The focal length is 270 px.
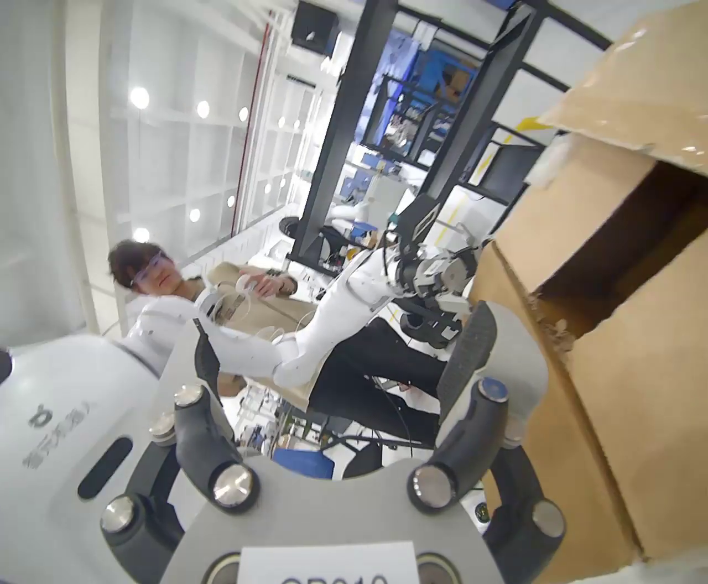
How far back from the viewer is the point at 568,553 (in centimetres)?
10.9

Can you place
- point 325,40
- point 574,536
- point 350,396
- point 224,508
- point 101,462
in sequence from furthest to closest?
point 325,40 > point 350,396 > point 101,462 > point 574,536 > point 224,508

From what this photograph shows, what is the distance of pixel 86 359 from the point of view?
326 millimetres

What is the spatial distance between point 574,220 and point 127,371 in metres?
0.510

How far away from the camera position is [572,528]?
11.3 cm

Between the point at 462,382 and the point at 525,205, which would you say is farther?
the point at 525,205

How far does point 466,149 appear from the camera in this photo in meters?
0.593

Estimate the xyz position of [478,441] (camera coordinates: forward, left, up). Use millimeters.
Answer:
(63, -32, -37)

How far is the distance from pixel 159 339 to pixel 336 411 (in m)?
0.580

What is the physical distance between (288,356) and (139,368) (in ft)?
0.957

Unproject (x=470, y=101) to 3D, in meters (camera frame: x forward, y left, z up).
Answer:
(0.724, -0.354, 0.523)

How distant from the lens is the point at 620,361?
129 millimetres

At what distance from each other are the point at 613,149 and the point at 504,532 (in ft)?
0.850

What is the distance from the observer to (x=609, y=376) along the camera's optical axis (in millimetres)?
132

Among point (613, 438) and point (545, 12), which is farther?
point (545, 12)

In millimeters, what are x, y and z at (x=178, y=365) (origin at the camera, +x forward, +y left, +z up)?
(91, 57, -27)

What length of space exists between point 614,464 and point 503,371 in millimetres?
104

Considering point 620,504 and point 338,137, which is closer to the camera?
point 620,504

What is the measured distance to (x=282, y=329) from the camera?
81.6cm

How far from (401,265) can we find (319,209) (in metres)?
0.464

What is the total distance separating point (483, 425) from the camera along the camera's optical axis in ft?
0.216

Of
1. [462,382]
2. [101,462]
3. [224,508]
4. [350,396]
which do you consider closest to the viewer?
[224,508]

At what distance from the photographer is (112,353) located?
34.8 cm
